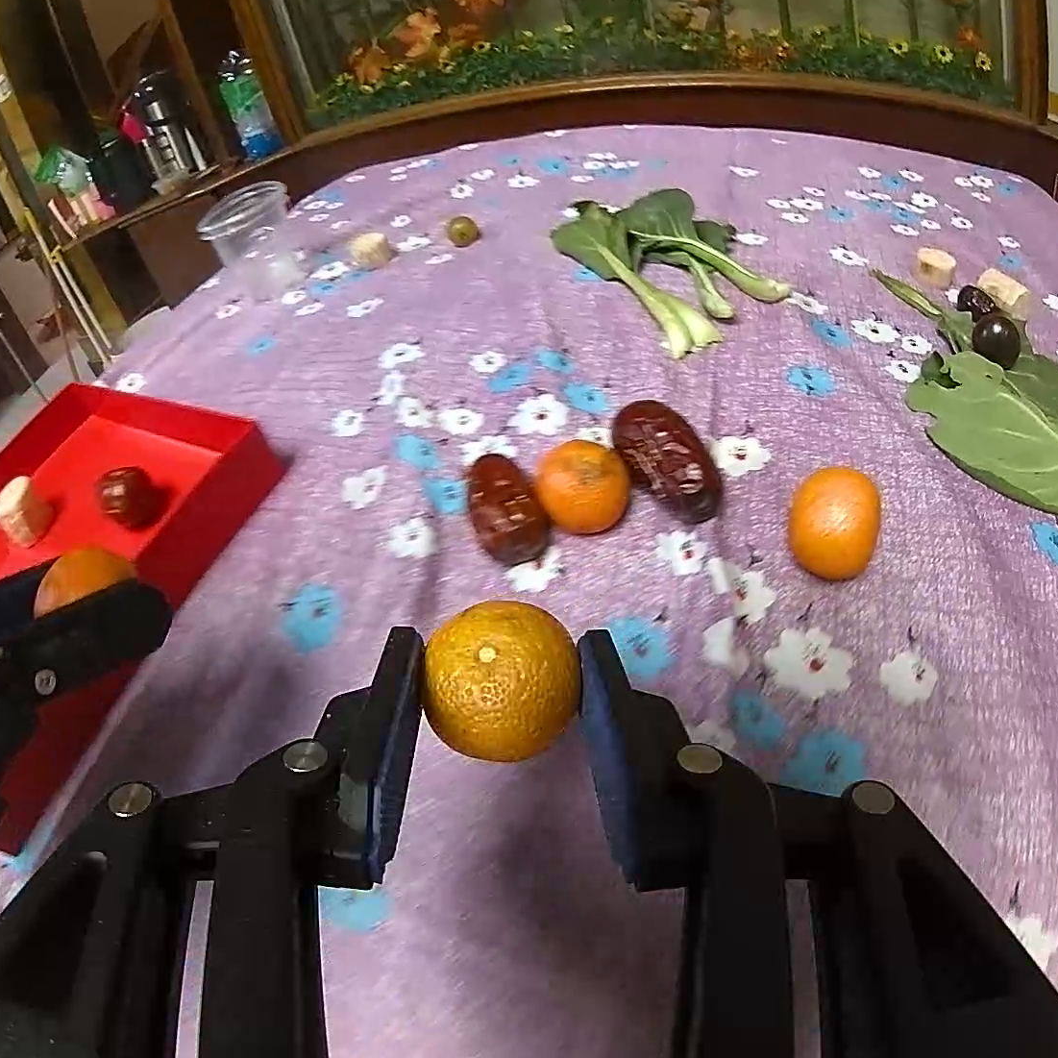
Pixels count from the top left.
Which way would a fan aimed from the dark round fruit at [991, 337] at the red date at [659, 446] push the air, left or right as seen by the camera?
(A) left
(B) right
A
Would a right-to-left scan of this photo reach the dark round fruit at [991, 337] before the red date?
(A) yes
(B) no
A
